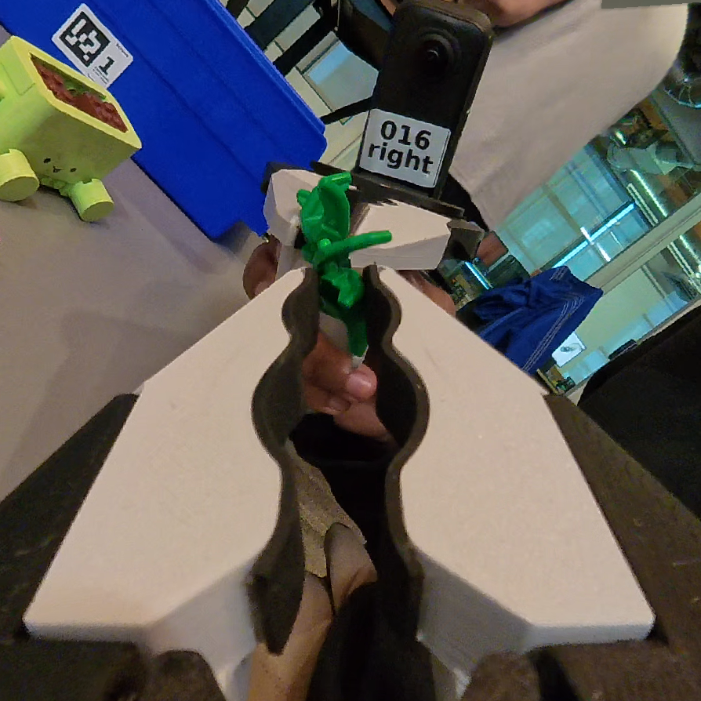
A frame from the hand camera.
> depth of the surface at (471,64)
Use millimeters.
274 millimeters
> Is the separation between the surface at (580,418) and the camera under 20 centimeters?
Yes
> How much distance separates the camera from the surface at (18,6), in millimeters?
365 millimeters
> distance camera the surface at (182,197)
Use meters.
0.41 meters
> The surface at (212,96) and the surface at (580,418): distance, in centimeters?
36 centimeters
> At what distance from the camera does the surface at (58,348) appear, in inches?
8 inches
